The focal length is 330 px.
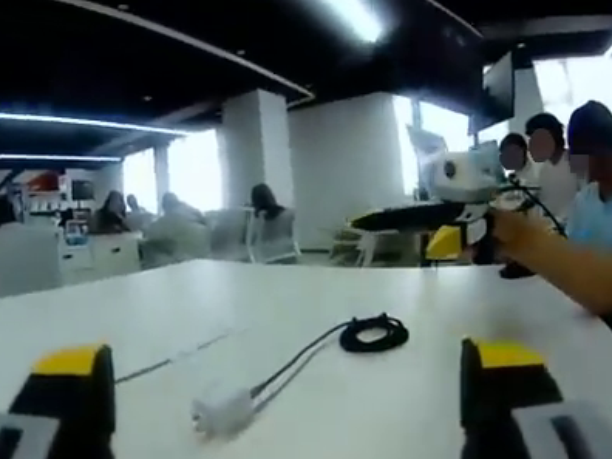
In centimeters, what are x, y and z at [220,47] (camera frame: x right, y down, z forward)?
(-96.5, -207.8, 321.6)

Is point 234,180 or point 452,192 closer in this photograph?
point 452,192

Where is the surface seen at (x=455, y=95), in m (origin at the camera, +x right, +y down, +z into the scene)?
(0.530, -0.452, 0.981)

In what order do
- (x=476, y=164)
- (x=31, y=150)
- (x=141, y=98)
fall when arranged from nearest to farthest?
(x=476, y=164) → (x=141, y=98) → (x=31, y=150)

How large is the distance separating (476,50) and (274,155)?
3752 mm

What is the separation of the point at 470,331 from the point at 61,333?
26.51 inches

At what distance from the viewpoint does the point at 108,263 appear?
2.09 meters

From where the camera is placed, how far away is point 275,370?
14.90 inches

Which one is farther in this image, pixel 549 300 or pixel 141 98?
pixel 141 98

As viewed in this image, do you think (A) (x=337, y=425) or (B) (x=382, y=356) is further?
(B) (x=382, y=356)

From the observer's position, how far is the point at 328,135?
194.56 inches

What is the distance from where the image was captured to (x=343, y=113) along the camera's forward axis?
4805mm

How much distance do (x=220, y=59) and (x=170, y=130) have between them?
85.65 inches

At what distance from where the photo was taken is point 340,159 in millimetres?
4863

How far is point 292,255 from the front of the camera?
3.20m

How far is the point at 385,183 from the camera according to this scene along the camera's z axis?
4564 mm

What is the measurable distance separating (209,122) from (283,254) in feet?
10.85

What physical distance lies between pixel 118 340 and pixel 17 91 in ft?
15.28

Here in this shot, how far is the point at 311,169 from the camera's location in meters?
5.10

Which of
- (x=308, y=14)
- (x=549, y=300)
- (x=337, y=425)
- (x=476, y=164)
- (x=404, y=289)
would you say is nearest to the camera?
(x=337, y=425)

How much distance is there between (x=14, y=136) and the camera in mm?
3956

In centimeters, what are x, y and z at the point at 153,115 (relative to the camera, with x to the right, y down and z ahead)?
(-252.5, -187.0, 474.8)

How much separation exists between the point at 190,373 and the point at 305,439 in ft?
0.62
